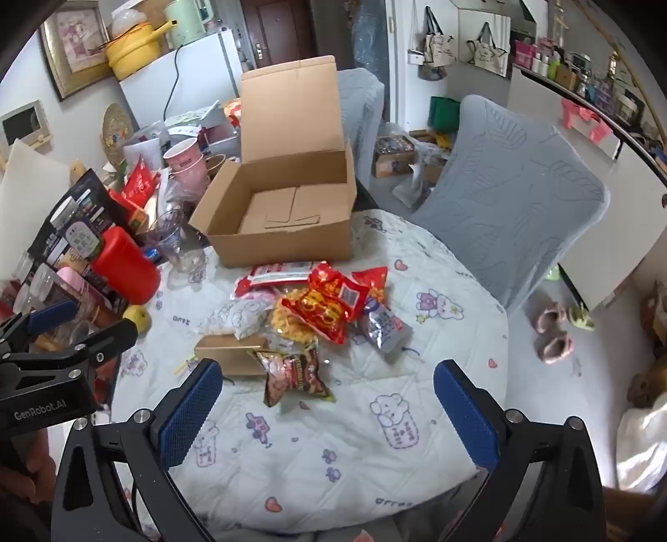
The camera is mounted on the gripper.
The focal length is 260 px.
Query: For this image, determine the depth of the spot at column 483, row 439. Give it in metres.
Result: 0.061 m
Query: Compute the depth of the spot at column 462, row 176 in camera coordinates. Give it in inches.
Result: 22.1 in
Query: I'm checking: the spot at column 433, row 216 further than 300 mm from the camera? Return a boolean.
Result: True
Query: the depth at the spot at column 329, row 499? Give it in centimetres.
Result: 22.7 cm
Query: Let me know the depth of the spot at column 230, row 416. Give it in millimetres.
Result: 303 mm
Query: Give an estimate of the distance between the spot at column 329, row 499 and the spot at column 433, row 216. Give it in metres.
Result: 0.700 m
